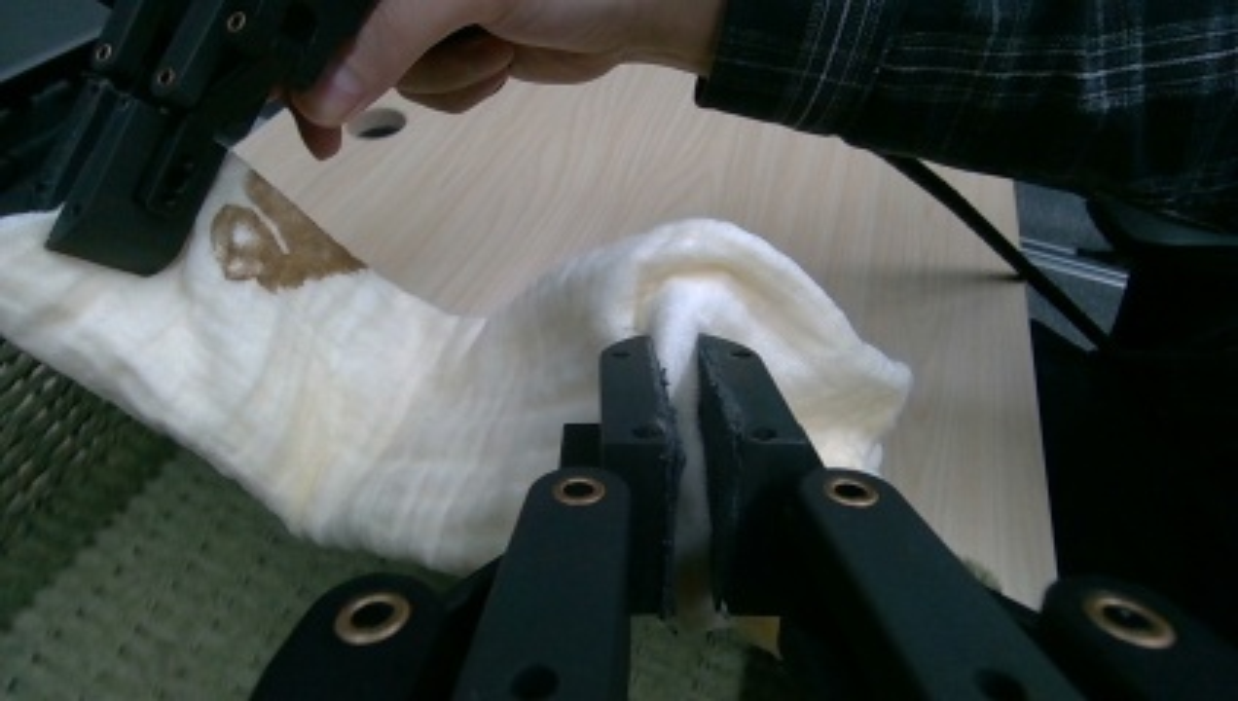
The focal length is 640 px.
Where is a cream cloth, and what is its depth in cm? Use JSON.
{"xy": [381, 410], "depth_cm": 17.6}
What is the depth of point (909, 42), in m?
0.218
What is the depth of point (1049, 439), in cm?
45.9
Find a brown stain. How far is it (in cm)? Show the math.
Position in the image: (252, 255)
Edges: (256, 279), (309, 216)
Size in the image = √((309 - 256)² + (279 - 216)²) = 82 px
Actual size ≈ 2.3 cm
Depth = focal length · actual size / size in the image = 640 · 2.3 / 82 = 18.0 cm
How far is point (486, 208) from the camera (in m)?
0.467
